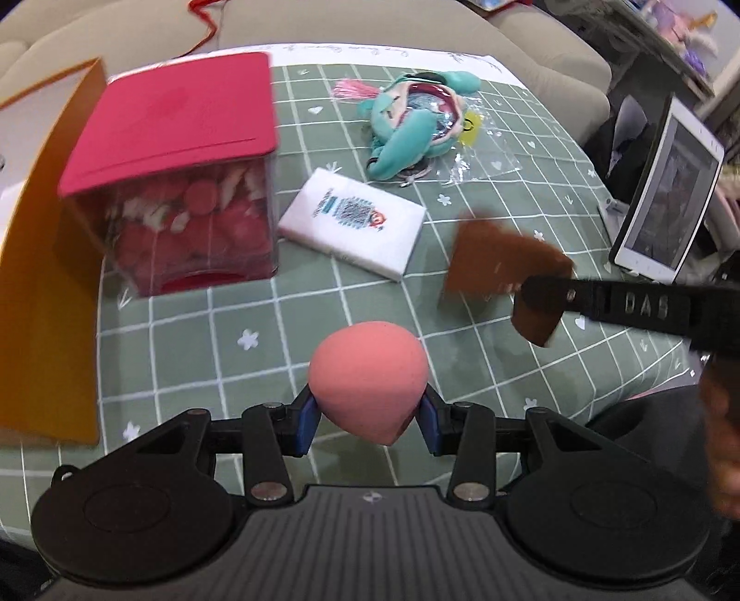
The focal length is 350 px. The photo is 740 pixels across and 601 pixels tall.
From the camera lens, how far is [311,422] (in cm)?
11.6

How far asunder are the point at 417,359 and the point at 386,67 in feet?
1.492

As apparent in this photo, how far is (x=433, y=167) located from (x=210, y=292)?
0.239m

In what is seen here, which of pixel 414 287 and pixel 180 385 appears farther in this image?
pixel 414 287

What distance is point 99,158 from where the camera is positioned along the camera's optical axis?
11.8 centimetres

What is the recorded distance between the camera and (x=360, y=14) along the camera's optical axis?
1.596 ft

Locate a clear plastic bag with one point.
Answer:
[485,155]

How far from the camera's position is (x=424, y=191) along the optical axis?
0.997 feet

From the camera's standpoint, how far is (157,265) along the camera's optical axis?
0.622 feet

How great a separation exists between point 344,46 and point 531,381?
513 millimetres

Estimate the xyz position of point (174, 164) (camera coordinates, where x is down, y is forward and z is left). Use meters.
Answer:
(-0.064, 0.125, 0.087)

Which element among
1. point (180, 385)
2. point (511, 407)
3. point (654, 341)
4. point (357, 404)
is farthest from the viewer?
point (654, 341)

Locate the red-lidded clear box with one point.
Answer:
(181, 162)

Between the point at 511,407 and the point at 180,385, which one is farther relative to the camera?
the point at 511,407

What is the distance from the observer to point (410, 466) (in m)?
0.205

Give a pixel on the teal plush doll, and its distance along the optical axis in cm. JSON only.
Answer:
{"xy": [411, 122], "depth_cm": 25.8}

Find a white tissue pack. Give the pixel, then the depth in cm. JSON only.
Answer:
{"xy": [354, 222], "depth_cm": 25.1}

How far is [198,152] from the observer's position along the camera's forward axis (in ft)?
0.425

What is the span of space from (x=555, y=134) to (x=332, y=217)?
1.335ft

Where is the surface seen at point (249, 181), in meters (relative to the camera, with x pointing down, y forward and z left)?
(-0.064, 0.156, 0.061)

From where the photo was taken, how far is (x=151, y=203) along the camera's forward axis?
147mm

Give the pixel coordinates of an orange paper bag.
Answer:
[46,277]

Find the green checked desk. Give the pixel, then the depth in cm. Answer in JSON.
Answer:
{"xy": [532, 152], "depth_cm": 38.1}
